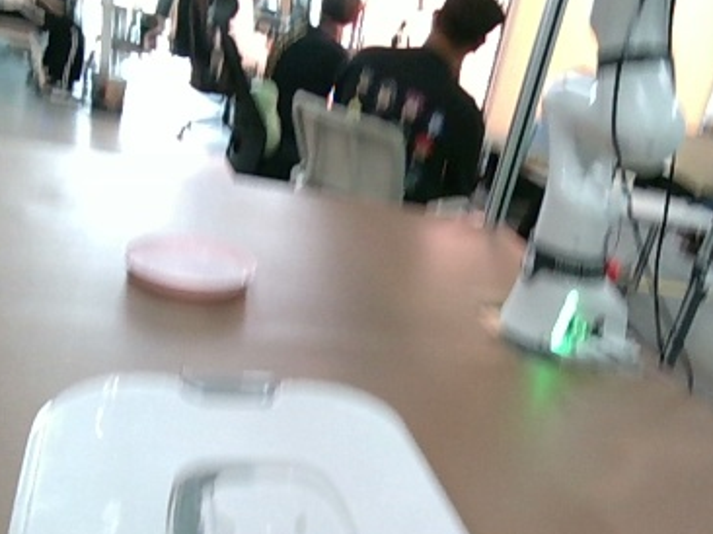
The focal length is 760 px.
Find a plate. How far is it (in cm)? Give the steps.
Position in the image: (191, 267)
Endpoints: (127, 267), (254, 267)
Apparent size = 254 - 127 = 127 px
True size ≈ 18.1 cm
Distance from the camera = focal length × true size / apparent size = 760 × 18.1 / 127 = 108.3 cm
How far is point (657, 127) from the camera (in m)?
1.024
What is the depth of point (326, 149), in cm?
230.3
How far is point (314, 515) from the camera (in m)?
0.421
